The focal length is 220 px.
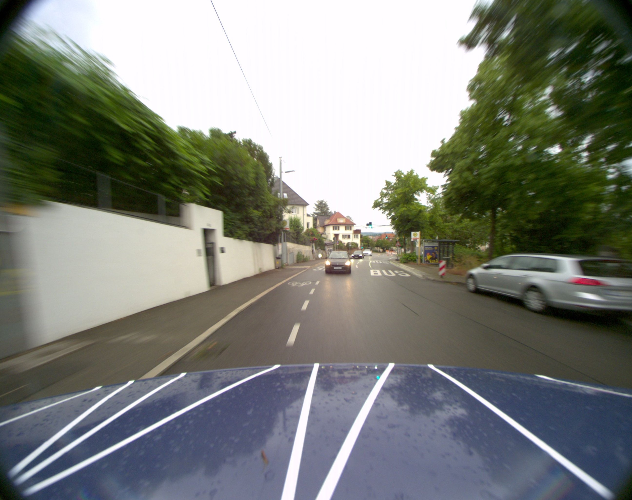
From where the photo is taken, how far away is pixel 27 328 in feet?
10.6

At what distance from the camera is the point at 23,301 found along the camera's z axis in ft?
10.6

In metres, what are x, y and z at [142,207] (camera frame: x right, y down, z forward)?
(-5.87, -1.52, 7.46)

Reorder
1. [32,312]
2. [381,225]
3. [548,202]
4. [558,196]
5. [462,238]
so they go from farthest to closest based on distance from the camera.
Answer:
[381,225]
[462,238]
[558,196]
[548,202]
[32,312]

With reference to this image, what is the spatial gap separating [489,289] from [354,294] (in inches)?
169

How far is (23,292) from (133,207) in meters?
4.73

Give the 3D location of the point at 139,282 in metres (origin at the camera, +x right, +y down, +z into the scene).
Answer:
(-4.20, 0.70, 5.23)

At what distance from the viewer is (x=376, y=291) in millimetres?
8652

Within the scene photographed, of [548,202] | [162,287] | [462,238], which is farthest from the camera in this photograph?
[462,238]

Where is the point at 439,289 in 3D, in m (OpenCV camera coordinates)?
(5.14, 1.54, 9.31)

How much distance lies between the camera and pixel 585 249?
36.8 ft

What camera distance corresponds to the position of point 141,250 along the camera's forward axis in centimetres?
538

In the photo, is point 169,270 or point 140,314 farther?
point 169,270

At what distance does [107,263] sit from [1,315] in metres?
1.65

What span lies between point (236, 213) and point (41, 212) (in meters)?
8.16

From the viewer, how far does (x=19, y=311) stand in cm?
316

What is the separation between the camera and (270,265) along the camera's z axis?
15574 millimetres

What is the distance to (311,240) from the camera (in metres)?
28.6

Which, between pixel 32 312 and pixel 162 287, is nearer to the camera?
pixel 32 312

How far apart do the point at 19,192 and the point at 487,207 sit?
618 inches

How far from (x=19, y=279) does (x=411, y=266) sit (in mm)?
21298

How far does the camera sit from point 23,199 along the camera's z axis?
3.37m
